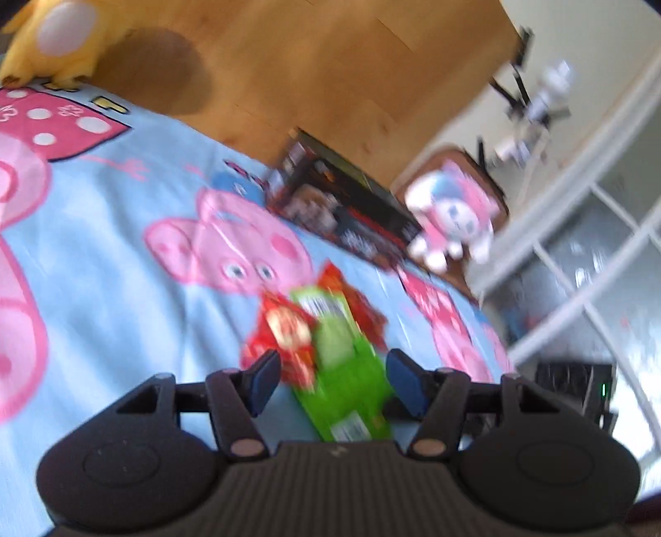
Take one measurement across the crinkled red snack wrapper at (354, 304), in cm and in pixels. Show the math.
Real span ~ 8.5 cm
Endpoints: (322, 270), (383, 335)
Apparent span = sqrt((383 - 322)**2 + (335 - 270)**2) = 89 px
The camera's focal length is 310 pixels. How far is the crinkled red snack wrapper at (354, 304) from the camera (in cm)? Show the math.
Depth = focal length * real span / apparent span = 310 * 8.5 / 89 = 29.6 cm
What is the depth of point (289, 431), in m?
0.155
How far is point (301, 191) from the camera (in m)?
0.312
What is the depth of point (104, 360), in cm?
10.6
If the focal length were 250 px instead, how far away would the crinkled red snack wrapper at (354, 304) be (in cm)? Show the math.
Depth = focal length * real span / apparent span = 250 * 8.5 / 89 = 23.9 cm
